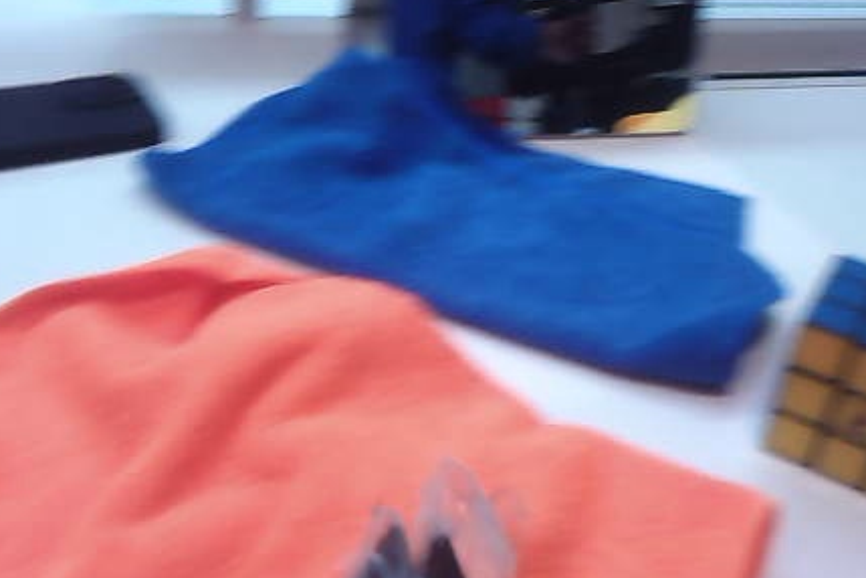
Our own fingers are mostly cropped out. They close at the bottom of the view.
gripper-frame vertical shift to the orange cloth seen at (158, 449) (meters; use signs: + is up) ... -0.128
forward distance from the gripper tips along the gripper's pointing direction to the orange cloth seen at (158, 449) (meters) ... 0.148
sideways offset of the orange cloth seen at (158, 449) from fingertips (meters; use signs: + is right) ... -0.099
